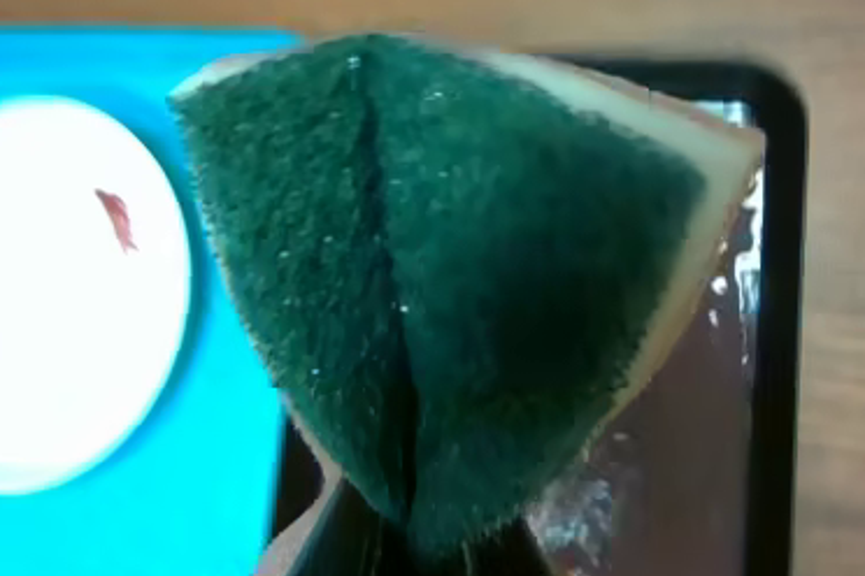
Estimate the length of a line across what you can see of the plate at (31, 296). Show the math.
Physical size ≈ 19.3 cm
Opposite edges: (27, 101), (27, 493)
Apparent size = 493 - 101 = 392 px
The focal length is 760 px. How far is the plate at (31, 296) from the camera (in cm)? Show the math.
Depth = focal length × physical size / apparent size = 760 × 19.3 / 392 = 37.4 cm
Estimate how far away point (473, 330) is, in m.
0.07
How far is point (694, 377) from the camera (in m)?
0.30
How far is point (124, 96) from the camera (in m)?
0.39
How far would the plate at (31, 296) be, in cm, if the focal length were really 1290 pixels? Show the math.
Depth = focal length × physical size / apparent size = 1290 × 19.3 / 392 = 63.5 cm
